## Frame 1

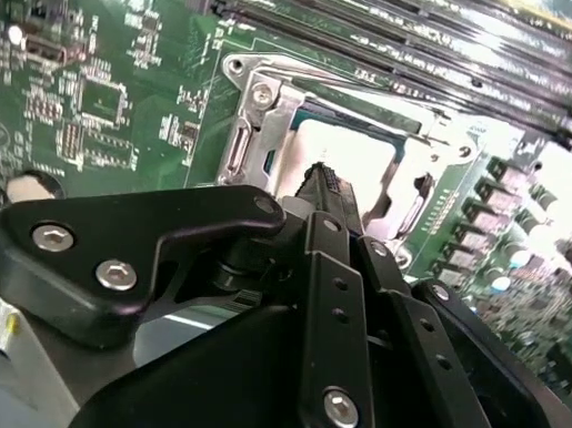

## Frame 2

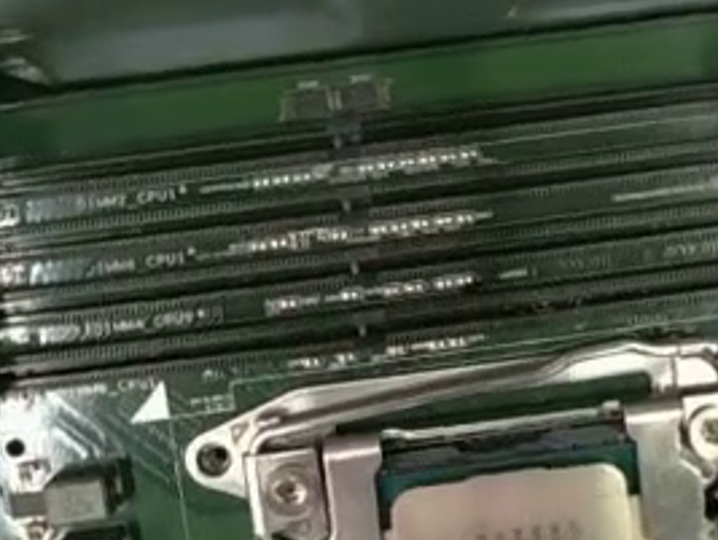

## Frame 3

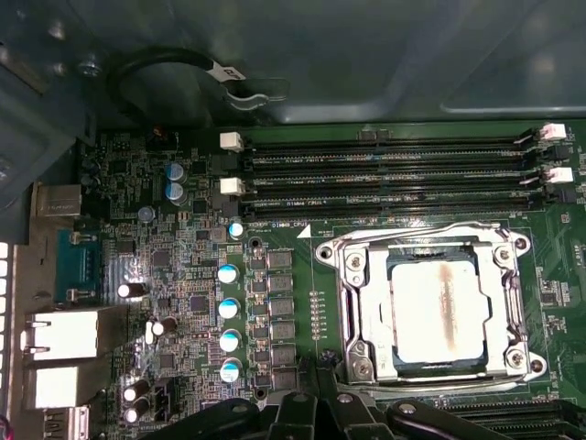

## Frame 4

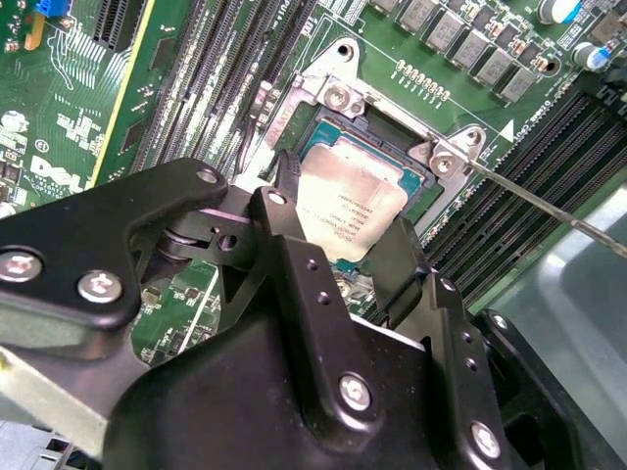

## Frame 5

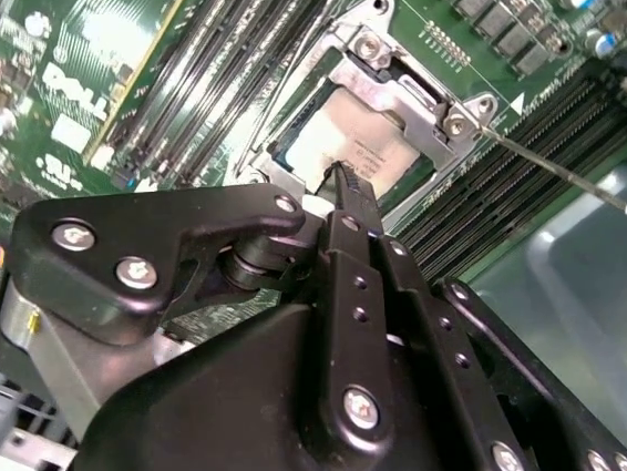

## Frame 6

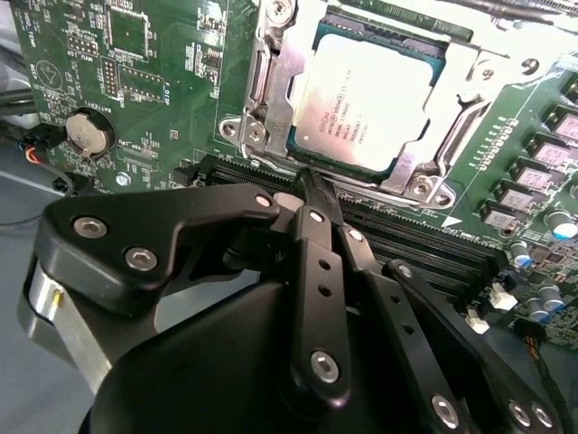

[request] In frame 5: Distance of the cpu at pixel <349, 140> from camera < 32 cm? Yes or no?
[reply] Yes.
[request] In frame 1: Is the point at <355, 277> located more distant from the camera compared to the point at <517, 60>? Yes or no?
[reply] No.
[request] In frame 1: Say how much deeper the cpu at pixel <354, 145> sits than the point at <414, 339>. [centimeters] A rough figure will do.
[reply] 8 cm.
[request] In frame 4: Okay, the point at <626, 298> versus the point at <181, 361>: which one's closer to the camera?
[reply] The point at <181, 361>.
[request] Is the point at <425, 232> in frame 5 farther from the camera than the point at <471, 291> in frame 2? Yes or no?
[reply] Yes.
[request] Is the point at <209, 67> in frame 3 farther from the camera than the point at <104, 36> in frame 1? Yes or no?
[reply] No.
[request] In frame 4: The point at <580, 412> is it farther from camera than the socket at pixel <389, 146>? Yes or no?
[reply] No.
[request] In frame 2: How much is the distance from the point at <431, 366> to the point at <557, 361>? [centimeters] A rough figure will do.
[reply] 2 cm.
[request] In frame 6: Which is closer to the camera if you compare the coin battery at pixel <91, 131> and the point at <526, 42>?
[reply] The point at <526, 42>.
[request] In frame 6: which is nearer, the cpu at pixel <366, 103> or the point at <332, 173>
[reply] The cpu at pixel <366, 103>.
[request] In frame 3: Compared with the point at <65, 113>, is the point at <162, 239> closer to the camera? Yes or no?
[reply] No.
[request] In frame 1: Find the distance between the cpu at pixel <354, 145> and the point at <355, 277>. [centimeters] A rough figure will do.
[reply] 8 cm.
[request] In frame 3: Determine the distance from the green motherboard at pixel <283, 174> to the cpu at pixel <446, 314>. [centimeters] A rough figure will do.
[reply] 10 cm.
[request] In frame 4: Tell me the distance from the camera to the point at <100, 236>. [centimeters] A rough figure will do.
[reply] 7 cm.
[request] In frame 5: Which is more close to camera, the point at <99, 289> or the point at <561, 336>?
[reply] The point at <99, 289>.
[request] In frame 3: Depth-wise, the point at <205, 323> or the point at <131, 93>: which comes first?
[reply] The point at <131, 93>.
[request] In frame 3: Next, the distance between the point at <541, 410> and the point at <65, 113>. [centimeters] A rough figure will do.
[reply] 22 cm.
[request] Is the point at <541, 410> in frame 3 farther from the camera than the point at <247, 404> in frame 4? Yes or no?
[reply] Yes.
